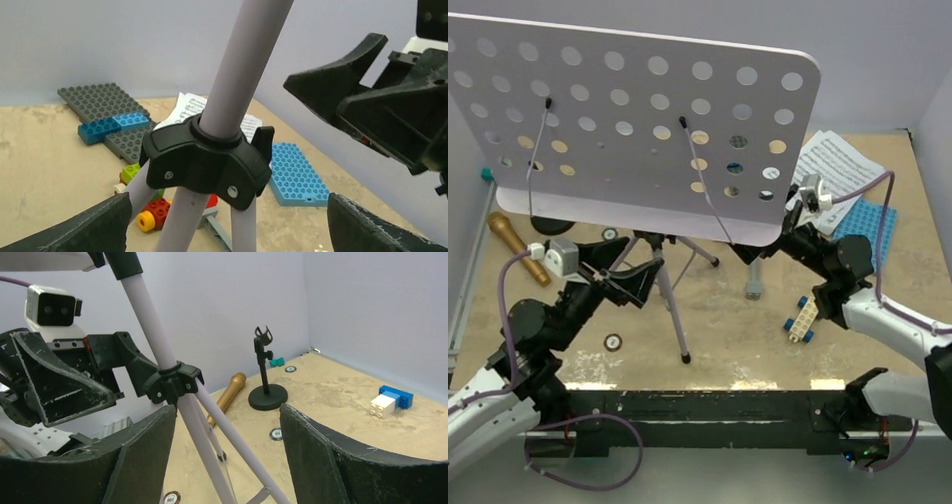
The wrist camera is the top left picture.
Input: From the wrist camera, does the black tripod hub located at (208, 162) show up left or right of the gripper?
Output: left
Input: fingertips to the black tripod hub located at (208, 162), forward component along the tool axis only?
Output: ~1.7 cm
